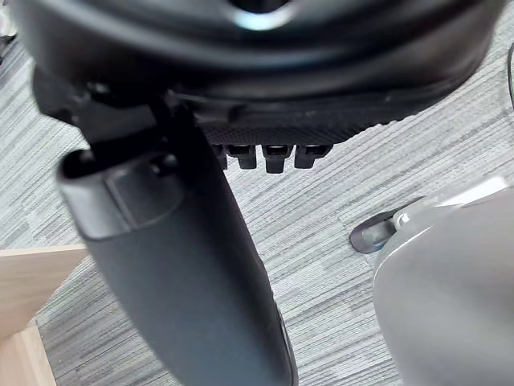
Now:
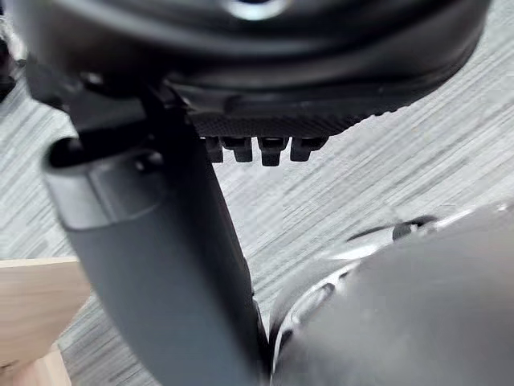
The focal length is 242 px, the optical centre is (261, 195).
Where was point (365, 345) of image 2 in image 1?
out of view
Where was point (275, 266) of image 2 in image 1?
hidden
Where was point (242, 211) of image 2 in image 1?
hidden
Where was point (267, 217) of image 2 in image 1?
hidden
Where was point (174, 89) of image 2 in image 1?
on the gripper
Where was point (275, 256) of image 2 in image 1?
hidden
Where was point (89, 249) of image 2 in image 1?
on the gripper
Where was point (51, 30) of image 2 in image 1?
on the gripper
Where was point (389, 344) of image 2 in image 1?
out of view
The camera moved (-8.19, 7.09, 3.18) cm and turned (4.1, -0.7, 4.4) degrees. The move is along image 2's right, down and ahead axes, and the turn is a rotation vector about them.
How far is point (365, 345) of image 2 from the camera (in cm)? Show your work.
Same point in image 1: out of view, so can't triangulate
Depth ≈ 7.0 cm
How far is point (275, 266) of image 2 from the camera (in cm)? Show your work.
Same point in image 1: hidden, so can't triangulate
Depth ≈ 59.3 cm
